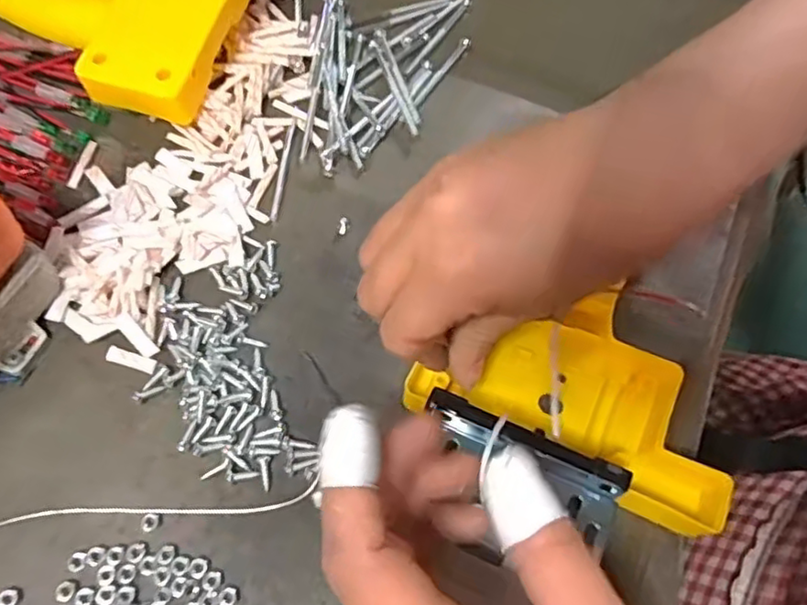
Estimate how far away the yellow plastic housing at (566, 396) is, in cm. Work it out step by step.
Endpoints: (408, 371), (726, 519)
Actual size: about 14.9 cm
Apparent size = sqrt((726 - 408)^2 + (519 - 371)^2) = 351 px
Focal length: about 640 px
Depth = focal length * actual size / apparent size = 640 * 14.9 / 351 = 27.2 cm
